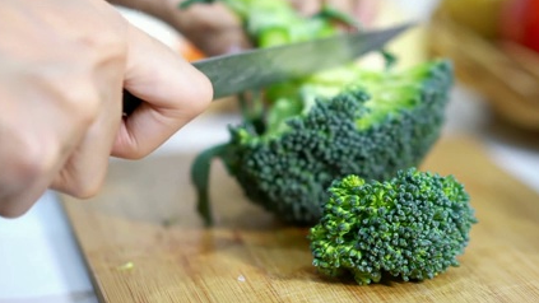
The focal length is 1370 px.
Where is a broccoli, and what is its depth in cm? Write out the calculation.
Location: (331, 135)
Edges: (199, 189), (451, 84)
Apparent size = √((451 - 199)² + (189 - 84)²) = 273 px
Actual size ≈ 11.4 cm
Distance from the camera = focal length · actual size / apparent size = 1370 · 11.4 / 273 = 57.2 cm
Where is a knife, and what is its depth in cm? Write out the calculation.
Location: (283, 61)
Edges: (122, 99), (410, 26)
Apparent size = √((410 - 122)² + (99 - 26)²) = 297 px
Actual size ≈ 12.6 cm
Distance from the camera = focal length · actual size / apparent size = 1370 · 12.6 / 297 = 58.1 cm
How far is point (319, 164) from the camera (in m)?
0.569
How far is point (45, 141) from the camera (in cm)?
45.2
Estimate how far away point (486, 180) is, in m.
0.675
